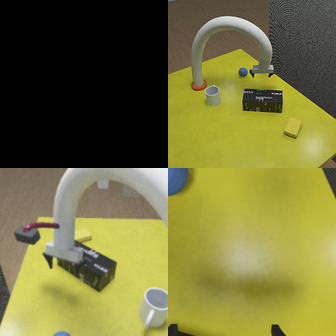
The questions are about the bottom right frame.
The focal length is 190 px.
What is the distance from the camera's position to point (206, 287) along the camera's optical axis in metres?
0.259

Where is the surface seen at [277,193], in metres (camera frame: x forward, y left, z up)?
(0.243, -0.032, 0.074)

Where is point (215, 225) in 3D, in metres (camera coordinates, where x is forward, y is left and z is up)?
(0.249, 0.048, 0.035)

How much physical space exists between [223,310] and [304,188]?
0.192 m

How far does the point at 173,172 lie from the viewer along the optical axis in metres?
0.198

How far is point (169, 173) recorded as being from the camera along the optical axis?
0.196 meters

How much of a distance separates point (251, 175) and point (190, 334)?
0.231 meters

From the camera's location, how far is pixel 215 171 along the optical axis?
242 millimetres

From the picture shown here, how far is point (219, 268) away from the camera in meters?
0.256

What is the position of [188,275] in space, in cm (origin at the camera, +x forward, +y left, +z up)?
(25.8, 8.8, -3.2)

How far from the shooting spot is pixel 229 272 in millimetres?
256

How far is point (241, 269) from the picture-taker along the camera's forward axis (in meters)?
0.255

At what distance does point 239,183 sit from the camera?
0.797ft

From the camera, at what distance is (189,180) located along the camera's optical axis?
9.61 inches
